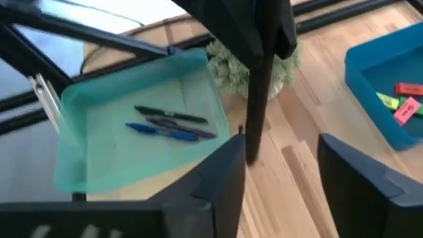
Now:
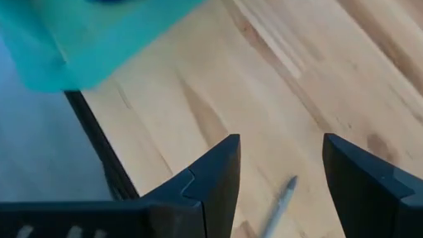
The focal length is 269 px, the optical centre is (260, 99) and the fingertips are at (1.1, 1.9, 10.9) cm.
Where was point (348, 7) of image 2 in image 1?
[305, 198]
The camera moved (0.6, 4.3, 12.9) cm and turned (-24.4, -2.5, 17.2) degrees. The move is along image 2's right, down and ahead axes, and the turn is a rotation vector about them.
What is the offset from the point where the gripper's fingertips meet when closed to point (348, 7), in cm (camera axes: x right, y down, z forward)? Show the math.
In image 1: (305, 198)
Lens distortion: small
Corrected for the turn = (305, 198) rotated by (24.4, 2.5, -17.2) degrees = (324, 63)
Disparity in y = 63 − 7 = 56 px
Pixels from centre = 63 − 99 = -36 px
Depth = (focal length × move down − pixels from centre × move ahead) ÷ disparity = (269 × 4.3 − (-36) × 12.9) ÷ 56 = (1156.7 − (-464.4)) ÷ 56 = 1621.1 ÷ 56 = 28.9 cm
Right of the camera = (x − centre x) × depth ÷ focal length = (348 − 260) × 28.9 ÷ 269 = 9.5 cm
Down from the camera = (y − centre y) × depth ÷ focal length = (7 − 99) × 28.9 ÷ 269 = -9.9 cm
From the fingertips = (right, down, depth) − fingertips = (9.5, -9.9, 28.9) − (1.1, 1.9, 10.9) = (8.4, -11.8, 18.0) cm
Would closing now pinch that exact spot? no
